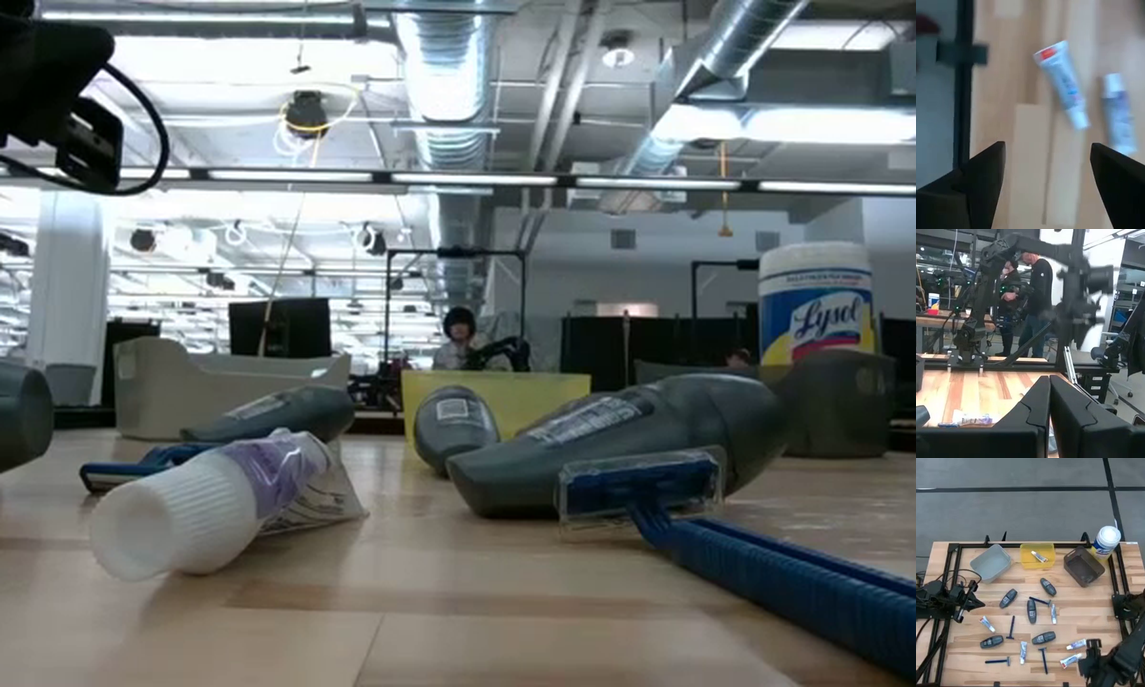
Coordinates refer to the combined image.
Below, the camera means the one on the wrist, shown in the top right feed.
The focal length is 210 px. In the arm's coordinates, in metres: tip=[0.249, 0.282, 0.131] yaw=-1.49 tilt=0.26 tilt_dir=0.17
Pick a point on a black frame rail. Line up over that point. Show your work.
Black frame rail: at (962, 95)
Going straight down, the gripper lands at: (1040, 120)
Error right in the picture ≈ -0.096 m
Error up in the picture ≈ 0.030 m
Picture right, in the arm's axes = (cos(yaw), sin(yaw)) = (cos(-1.49), sin(-1.49)) = (0.081, -0.997)
Picture up, in the arm's axes = (-sin(yaw), cos(yaw)) = (0.997, 0.081)
Move = error right · picture right + error up · picture up = -0.096 · (0.081, -0.997) + 0.030 · (0.997, 0.081) = (0.022, 0.098) m
Goal = tip + move = (0.249, 0.282) + (0.022, 0.098) = (0.271, 0.380) m
Length of the move = √(0.022² + 0.098²) = 0.100 m
Lined up before moving (within 0.02 m)? 0.100 ≥ 0.02, so no
